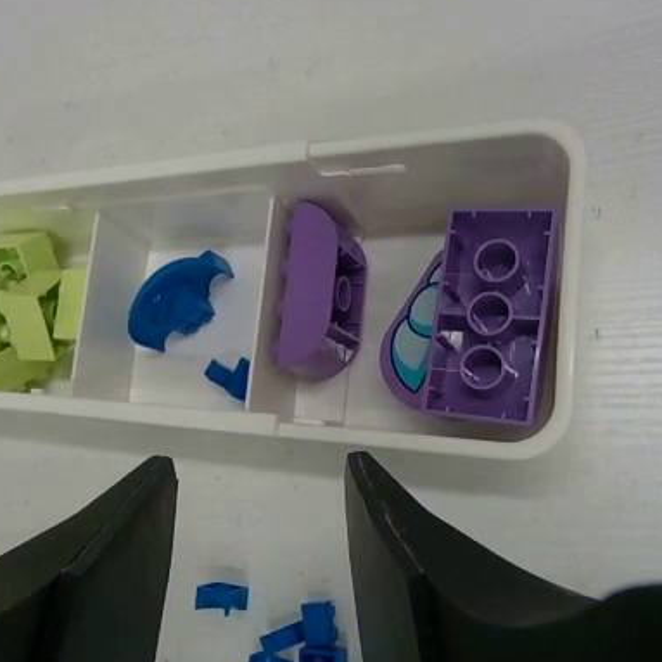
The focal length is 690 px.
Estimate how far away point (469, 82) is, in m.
0.272
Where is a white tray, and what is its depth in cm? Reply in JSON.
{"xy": [125, 220], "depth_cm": 30.1}
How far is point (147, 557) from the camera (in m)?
0.123
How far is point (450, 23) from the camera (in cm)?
28.0
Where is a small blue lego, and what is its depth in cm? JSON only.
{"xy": [213, 595], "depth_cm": 27.2}
